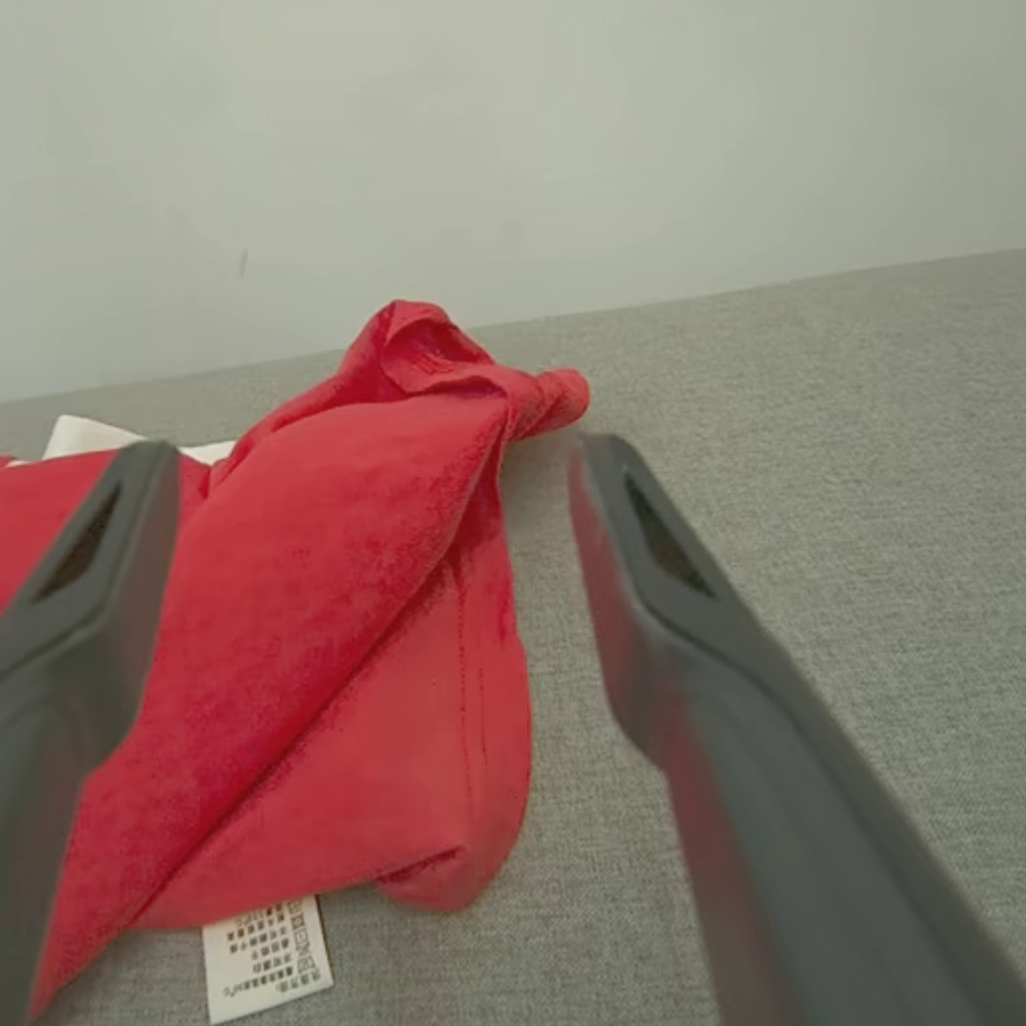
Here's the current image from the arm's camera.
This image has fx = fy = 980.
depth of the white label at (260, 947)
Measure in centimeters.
about 21.0 centimeters
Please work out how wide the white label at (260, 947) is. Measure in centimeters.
about 2.6 centimeters
